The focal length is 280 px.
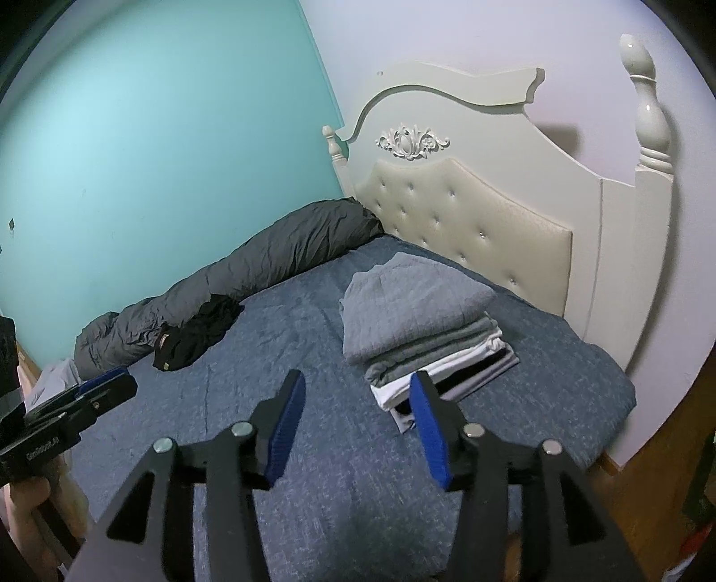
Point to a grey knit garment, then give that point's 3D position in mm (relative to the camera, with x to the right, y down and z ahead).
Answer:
(412, 309), at (85, 3, 417)

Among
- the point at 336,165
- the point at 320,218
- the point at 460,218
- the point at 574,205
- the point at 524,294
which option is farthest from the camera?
the point at 336,165

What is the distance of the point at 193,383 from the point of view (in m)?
0.758

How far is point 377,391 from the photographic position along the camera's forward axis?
0.425 meters

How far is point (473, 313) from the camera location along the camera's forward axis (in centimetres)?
41.3

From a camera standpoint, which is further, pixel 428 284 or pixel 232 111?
pixel 232 111

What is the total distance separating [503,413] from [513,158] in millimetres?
505

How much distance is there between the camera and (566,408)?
1.130 ft

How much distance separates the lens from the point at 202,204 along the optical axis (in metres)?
1.206

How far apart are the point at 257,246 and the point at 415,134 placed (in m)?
0.816

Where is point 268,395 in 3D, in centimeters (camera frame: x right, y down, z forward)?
(-21.7, 21.6, 63.4)

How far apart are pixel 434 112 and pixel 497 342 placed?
1.918ft

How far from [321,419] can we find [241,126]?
1413mm

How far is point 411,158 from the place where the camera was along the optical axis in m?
0.774

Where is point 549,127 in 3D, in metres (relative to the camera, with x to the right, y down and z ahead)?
(0.427, -0.398, 0.402)

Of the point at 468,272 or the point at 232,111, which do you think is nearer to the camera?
the point at 468,272

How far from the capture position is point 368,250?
112.3cm

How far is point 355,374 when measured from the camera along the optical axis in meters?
0.612
